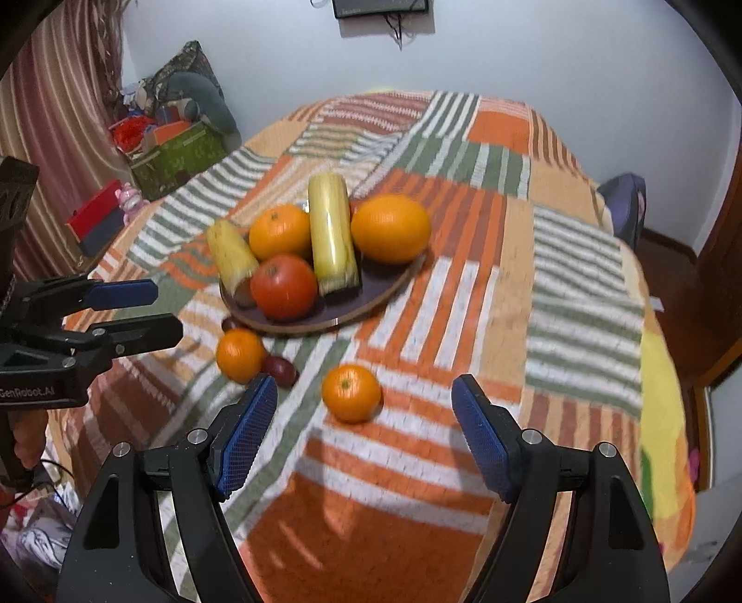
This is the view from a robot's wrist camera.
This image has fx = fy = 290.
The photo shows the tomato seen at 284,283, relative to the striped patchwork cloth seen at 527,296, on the left.
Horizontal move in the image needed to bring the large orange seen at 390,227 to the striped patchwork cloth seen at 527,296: right.
